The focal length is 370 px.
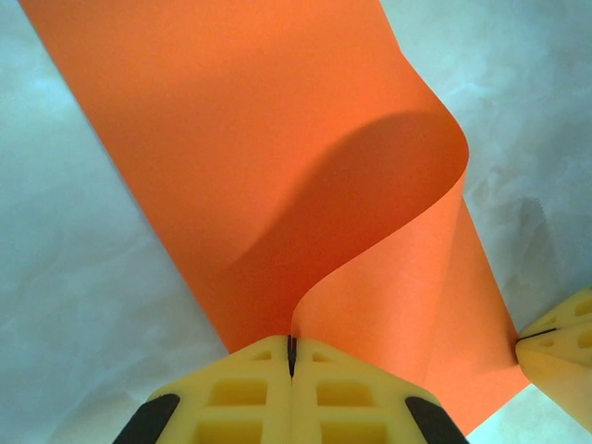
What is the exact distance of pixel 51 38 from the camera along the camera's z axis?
93 mm

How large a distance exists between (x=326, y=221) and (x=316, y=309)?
2.8 centimetres

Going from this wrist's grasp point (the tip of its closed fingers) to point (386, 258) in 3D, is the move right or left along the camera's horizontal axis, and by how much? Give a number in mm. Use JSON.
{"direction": "right", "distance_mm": 31}

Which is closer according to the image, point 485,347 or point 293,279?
point 293,279

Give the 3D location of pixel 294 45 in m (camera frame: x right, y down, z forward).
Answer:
(0.001, -0.055, 0.112)

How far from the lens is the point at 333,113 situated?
116 millimetres

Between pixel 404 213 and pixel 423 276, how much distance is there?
2.3 centimetres

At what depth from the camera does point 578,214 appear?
0.152 meters

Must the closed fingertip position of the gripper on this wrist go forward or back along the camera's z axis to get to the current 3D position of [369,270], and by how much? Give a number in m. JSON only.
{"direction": "forward", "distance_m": 0.025}

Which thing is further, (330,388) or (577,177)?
(577,177)

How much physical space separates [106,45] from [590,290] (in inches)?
7.32

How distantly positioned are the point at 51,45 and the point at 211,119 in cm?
4.4

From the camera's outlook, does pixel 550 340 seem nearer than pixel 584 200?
Yes

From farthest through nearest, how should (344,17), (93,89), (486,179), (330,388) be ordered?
(486,179) > (344,17) > (93,89) > (330,388)

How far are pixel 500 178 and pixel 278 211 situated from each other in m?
0.090

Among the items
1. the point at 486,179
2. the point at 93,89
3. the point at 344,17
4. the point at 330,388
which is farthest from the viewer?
the point at 486,179

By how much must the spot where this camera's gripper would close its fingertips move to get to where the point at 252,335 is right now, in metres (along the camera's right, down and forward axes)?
(-0.012, -0.001, 0.017)

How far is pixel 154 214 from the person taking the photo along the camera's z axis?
102 millimetres

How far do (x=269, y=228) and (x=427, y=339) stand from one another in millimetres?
70

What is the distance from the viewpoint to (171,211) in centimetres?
10.3

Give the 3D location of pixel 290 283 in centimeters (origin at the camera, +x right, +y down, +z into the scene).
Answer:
(0.0, 1.8, 11.4)

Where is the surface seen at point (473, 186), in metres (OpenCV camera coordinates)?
(0.068, -0.014, 0.135)

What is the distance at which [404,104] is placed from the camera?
124mm

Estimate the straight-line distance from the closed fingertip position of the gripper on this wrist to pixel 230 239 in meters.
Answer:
0.038

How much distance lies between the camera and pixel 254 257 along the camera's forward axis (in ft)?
0.362

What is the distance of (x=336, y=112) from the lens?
117mm

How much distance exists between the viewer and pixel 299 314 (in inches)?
4.49
